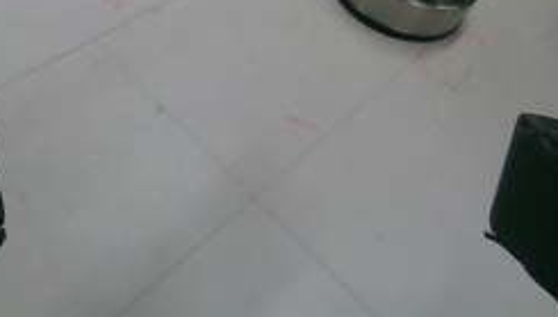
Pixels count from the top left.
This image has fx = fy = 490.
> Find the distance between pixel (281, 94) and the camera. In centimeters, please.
The distance between the lens and pixel (281, 94) is 20.6 cm.
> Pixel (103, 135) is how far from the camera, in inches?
From the viewpoint of this photo, pixel (103, 135) is 6.7 in away.
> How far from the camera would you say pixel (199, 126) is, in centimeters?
The range from the camera to pixel (199, 126) is 18.6 cm.
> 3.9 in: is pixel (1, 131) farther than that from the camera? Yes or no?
yes
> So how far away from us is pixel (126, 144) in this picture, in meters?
Pixel (126, 144) lies at roughly 0.172 m from the camera.
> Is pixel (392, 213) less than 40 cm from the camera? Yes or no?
yes
